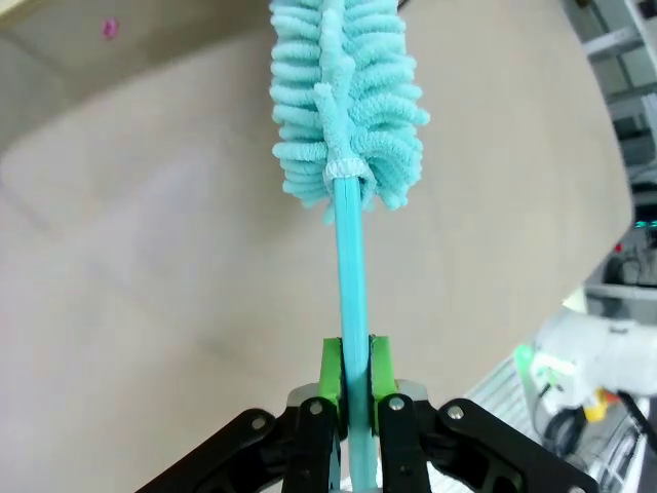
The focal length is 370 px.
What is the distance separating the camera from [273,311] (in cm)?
29.9

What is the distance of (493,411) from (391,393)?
591 mm

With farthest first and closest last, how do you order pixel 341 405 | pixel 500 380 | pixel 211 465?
pixel 500 380, pixel 341 405, pixel 211 465

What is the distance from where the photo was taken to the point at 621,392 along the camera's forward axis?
453mm

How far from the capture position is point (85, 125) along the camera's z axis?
0.783ft

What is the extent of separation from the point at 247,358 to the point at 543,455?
0.823ft

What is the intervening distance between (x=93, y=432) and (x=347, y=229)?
0.28 m

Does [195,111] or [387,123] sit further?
[195,111]

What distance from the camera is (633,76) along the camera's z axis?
1.95m

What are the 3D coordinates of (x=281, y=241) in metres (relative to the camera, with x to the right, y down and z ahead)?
(-0.042, -0.009, 0.301)

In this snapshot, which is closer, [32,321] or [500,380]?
[32,321]

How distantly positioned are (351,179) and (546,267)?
395 millimetres

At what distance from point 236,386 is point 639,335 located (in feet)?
1.89

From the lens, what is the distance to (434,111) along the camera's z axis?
35.4 centimetres

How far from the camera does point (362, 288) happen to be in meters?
0.13

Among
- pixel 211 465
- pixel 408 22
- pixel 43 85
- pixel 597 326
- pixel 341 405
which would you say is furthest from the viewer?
pixel 597 326

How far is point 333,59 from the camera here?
12.2 cm

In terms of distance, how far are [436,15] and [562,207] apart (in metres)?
0.29

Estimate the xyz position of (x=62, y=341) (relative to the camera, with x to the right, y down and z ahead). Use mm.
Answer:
(-216, 70, 235)

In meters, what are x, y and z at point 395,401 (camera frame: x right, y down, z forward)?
(0.018, 0.044, 0.104)

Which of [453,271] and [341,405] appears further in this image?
[453,271]

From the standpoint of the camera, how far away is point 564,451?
655mm

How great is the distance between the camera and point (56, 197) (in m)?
0.23
